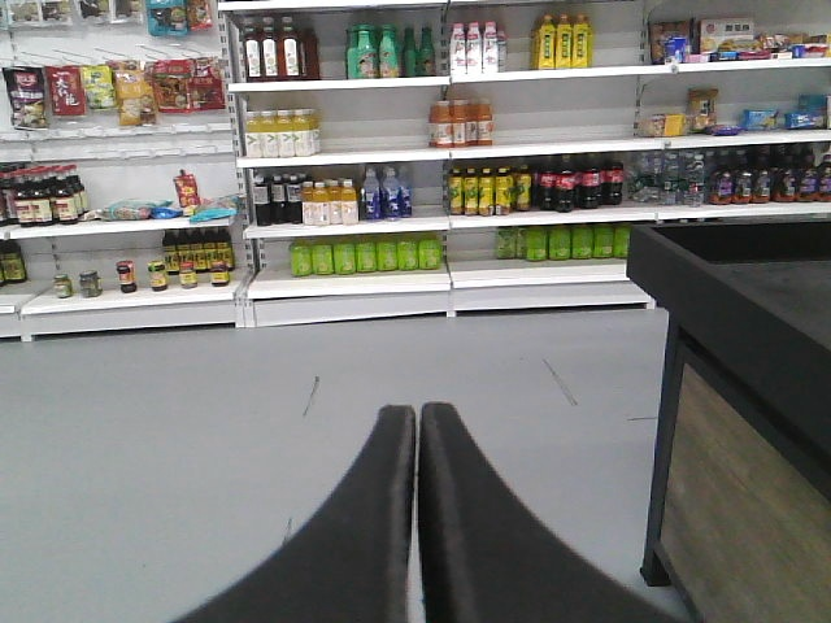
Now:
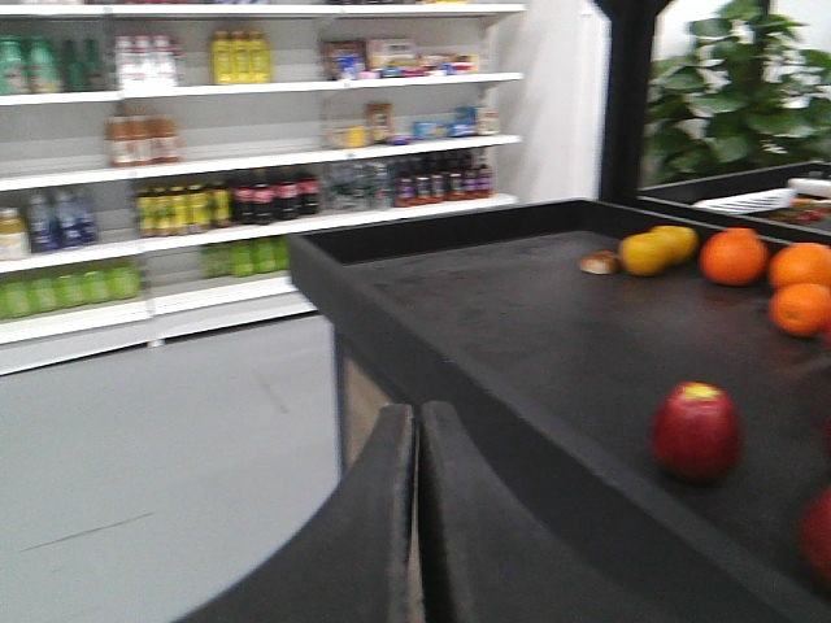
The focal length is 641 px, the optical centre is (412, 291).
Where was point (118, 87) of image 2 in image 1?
[448, 72]
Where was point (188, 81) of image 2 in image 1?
[507, 66]
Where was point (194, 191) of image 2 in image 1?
[500, 174]
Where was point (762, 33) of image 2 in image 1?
out of view
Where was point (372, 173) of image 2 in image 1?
[686, 165]
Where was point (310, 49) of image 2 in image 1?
[634, 32]
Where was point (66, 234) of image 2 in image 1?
[388, 206]
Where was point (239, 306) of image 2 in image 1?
[528, 290]
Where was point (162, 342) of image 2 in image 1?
[456, 313]
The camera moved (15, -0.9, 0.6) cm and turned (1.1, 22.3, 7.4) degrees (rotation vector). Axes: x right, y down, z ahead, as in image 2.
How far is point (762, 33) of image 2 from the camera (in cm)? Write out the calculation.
Same point in image 1: out of view, so can't triangulate
Estimated depth ≈ 259.2 cm
